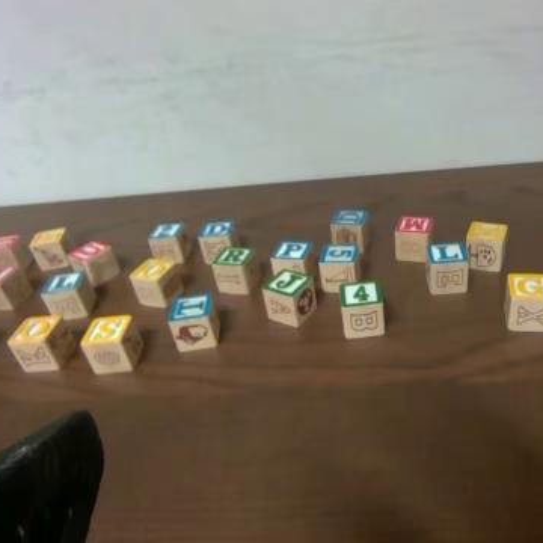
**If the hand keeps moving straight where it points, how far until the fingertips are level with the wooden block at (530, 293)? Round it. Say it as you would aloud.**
twenty-three centimetres

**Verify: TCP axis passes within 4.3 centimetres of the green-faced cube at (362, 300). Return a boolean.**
false

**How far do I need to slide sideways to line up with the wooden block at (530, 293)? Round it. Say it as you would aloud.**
thirteen centimetres right

